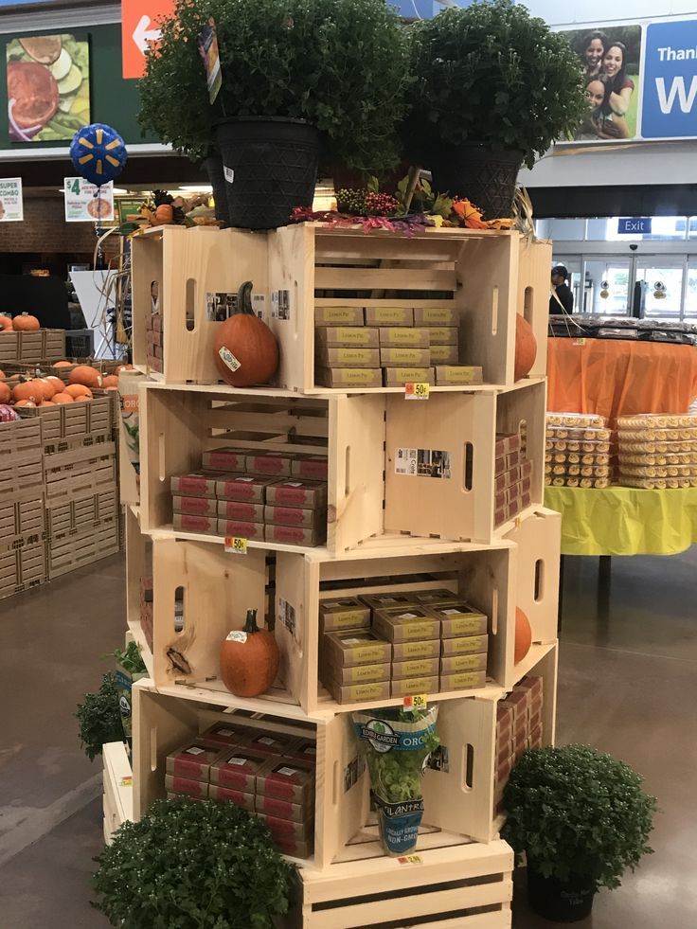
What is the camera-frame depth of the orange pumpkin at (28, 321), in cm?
812.5
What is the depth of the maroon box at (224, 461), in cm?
278.7
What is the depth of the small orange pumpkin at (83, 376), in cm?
710.2
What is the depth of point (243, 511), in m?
2.609
